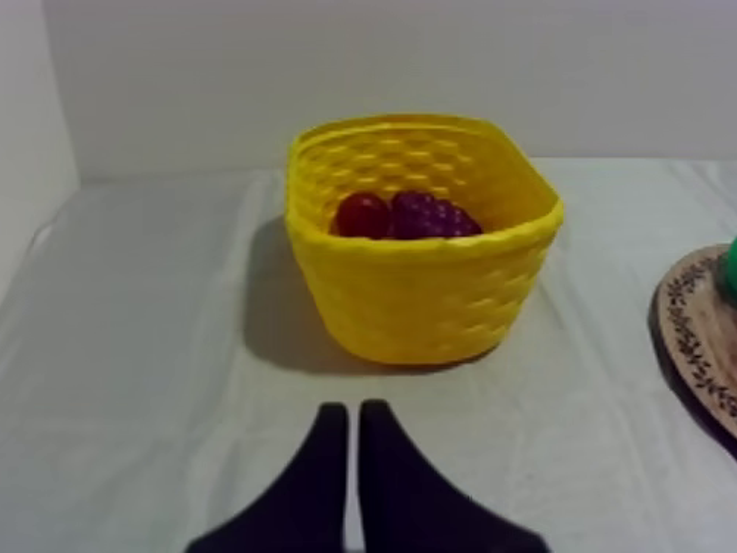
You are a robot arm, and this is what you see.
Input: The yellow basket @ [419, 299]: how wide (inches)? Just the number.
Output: 6.6
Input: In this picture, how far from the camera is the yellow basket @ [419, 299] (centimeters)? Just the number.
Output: 34.9
